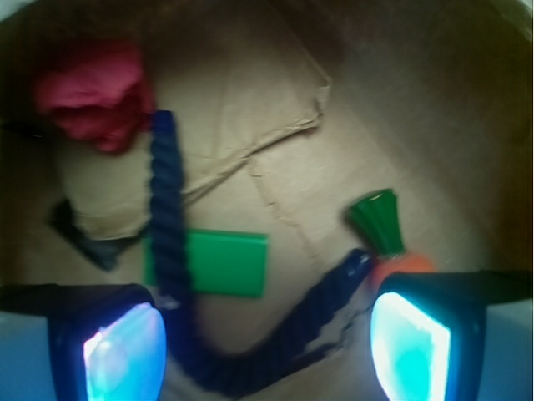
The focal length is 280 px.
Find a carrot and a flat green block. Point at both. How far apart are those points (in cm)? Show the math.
Carrot: pixel (391, 250), depth ~ 12.8 cm
Flat green block: pixel (225, 263), depth ~ 13.7 cm
Offset across the image ~ 8.0 cm
Depth offset = 13.7 - 12.8 = 0.9 cm
Straight-line distance = sqrt(offset across the image**2 + depth offset**2) = sqrt(8.0**2 + 0.9**2) = 8.1 cm
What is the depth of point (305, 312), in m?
0.137
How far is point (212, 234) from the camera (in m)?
0.140
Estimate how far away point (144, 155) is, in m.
0.151
